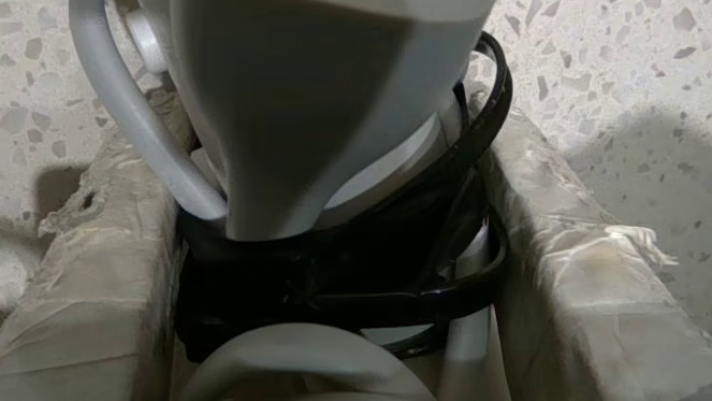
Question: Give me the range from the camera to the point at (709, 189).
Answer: 162 mm

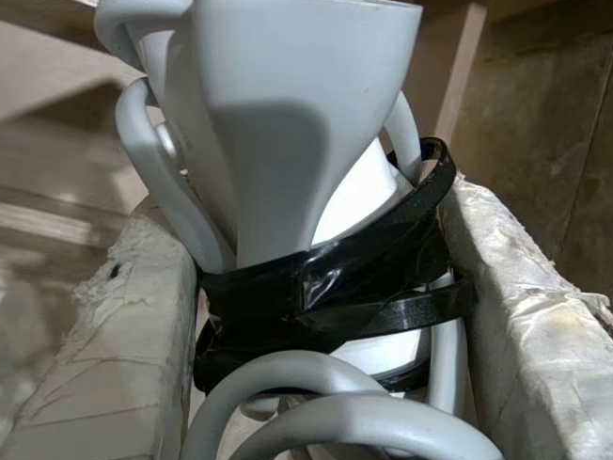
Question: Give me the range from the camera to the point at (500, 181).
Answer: 667 mm

